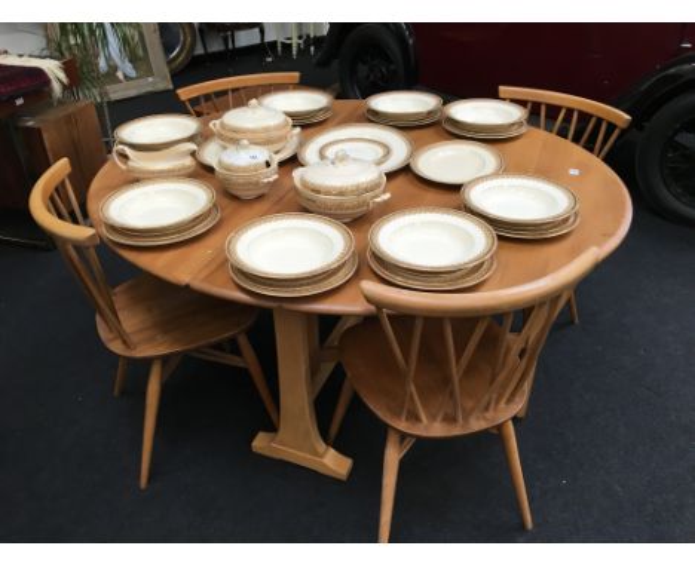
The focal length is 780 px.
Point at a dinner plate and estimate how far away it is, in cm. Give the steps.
Position in the image: (434, 281)
Opposite edges: (372, 269), (489, 276)
Apparent size = √((489 - 372)² + (276 - 269)²) = 117 px
Actual size ≈ 21.9 cm
Distance = focal length · actual size / apparent size = 780 · 21.9 / 117 = 146.0 cm
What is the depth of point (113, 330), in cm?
171.9
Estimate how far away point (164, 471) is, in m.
1.895
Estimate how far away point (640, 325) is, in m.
2.332
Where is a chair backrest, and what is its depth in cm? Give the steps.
Position in the image: (480, 316)
Opposite edges: (400, 367), (596, 260)
Apparent size = √((596 - 400)² + (367 - 260)²) = 223 px
Actual size ≈ 40.9 cm
Distance = focal length · actual size / apparent size = 780 · 40.9 / 223 = 143.1 cm
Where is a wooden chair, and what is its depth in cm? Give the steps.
Position in the image: (143, 309)
Opposite edges: (33, 190), (273, 422)
Apparent size = √((273 - 33)² + (422 - 190)²) = 334 px
Actual size ≈ 76.4 cm
Distance = focal length · actual size / apparent size = 780 · 76.4 / 334 = 178.4 cm
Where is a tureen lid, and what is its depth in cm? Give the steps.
Position in the image: (340, 172)
Opposite edges: (296, 172), (380, 171)
Apparent size = √((380 - 296)² + (172 - 171)²) = 84 px
Actual size ≈ 17.4 cm
Distance = focal length · actual size / apparent size = 780 · 17.4 / 84 = 161.6 cm
